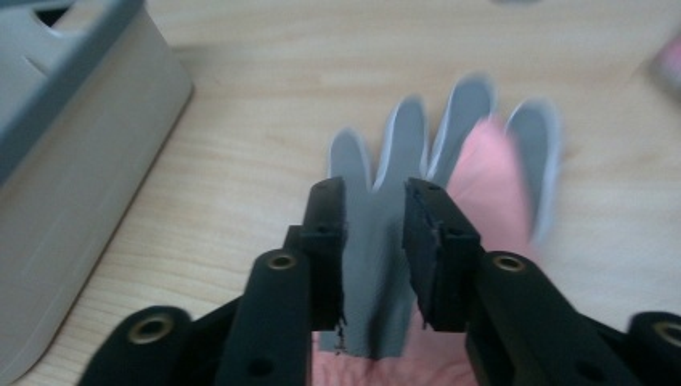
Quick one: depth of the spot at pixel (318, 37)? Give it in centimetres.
29.7 centimeters

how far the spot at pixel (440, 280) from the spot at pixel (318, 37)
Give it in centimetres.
27.2 centimeters

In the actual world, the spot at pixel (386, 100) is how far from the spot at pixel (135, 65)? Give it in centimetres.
17.1 centimeters

